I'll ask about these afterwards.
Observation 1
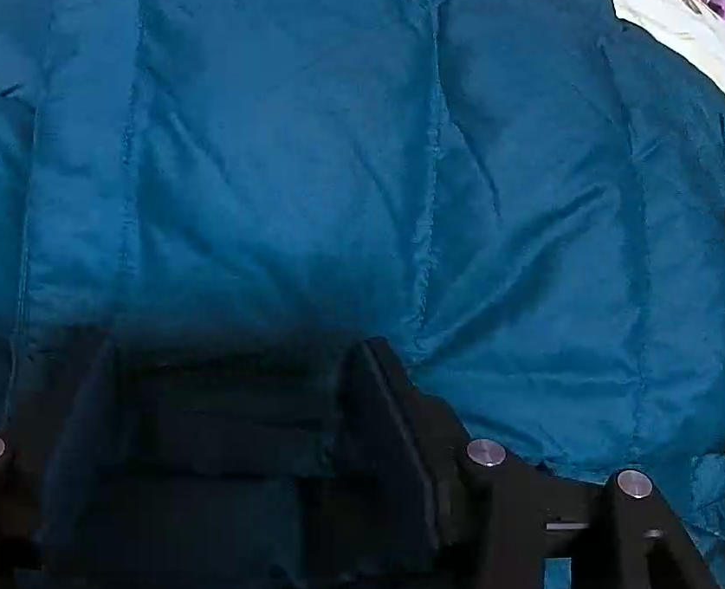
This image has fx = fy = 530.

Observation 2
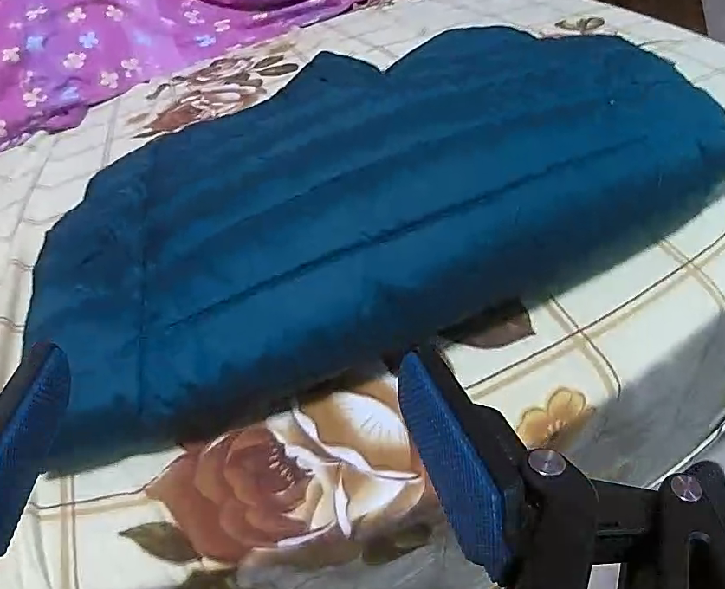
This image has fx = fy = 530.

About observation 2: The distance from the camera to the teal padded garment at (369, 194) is 305 millimeters.
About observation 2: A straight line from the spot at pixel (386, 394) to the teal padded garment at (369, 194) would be 114 millimeters long.
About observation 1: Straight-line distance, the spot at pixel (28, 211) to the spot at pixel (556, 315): 126 millimeters.
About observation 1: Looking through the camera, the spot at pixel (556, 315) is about 127 millimeters away.
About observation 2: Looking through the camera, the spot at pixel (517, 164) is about 308 millimeters away.
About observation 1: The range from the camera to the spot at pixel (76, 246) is 99 millimeters.
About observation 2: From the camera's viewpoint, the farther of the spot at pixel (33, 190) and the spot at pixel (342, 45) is the spot at pixel (342, 45).
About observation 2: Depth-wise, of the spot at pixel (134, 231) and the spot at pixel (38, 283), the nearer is the spot at pixel (38, 283).
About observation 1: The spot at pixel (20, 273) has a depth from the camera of 100 millimeters.
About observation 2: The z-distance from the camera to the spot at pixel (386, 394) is 303 millimeters.
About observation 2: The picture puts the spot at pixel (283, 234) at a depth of 297 millimeters.
